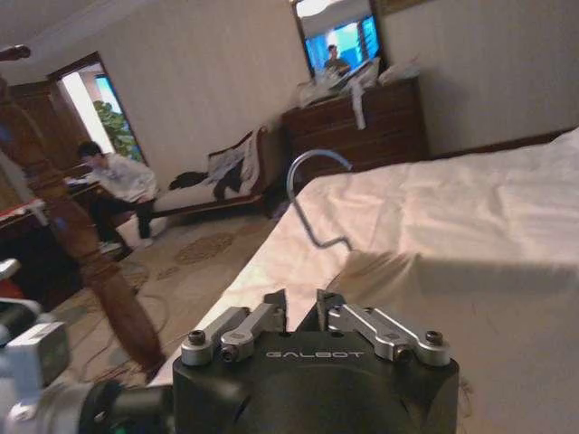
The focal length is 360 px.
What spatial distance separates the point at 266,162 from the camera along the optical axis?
3.250 m

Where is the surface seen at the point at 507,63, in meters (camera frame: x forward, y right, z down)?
(2.920, 1.847, -1.300)

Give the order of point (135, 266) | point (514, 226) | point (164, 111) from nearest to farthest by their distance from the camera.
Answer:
point (514, 226)
point (135, 266)
point (164, 111)

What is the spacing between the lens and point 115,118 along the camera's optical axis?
4.493 meters

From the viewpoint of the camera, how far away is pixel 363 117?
2.953 metres

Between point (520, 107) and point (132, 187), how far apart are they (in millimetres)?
3741

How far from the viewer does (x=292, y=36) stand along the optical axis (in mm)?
3355

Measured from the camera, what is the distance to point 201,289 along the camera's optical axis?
251.1 centimetres

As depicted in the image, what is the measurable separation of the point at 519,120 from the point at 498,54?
0.597 m

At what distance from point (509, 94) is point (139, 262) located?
3.658m

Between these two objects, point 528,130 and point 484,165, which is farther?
point 528,130

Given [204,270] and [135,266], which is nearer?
[204,270]

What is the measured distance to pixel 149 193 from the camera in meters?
3.842

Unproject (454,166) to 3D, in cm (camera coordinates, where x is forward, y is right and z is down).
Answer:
(143.7, 69.0, -21.5)

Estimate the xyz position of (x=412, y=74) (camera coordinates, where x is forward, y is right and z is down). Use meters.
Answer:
(2.743, 0.987, -1.131)

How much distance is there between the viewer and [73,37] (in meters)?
4.152

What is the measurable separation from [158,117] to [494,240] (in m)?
4.120

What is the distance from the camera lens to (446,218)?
1060 mm

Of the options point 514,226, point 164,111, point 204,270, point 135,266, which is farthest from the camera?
point 164,111

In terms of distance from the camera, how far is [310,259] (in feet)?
3.487

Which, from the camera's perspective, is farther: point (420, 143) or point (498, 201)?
point (420, 143)

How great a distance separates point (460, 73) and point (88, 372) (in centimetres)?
359.3

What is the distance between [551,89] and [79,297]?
4460 millimetres
